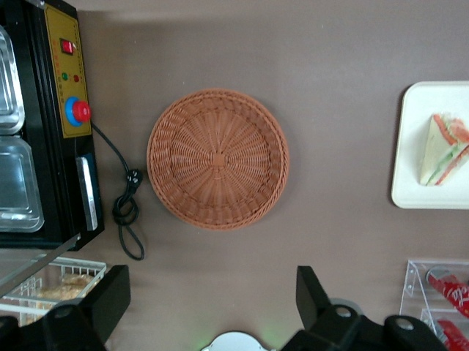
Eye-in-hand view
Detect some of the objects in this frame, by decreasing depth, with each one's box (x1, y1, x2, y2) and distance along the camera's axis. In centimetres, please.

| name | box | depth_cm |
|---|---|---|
| white wire basket | [0, 257, 107, 326] | 70.1 |
| clear plastic container | [399, 260, 469, 339] | 68.1 |
| bread | [26, 273, 95, 324] | 67.7 |
| round wicker basket | [147, 88, 289, 230] | 61.6 |
| red soda can | [426, 267, 469, 317] | 60.7 |
| clear plastic container | [0, 137, 44, 233] | 58.2 |
| white square plate | [391, 81, 469, 209] | 57.6 |
| sandwich | [420, 113, 469, 186] | 51.9 |
| black machine | [0, 0, 104, 250] | 49.4 |

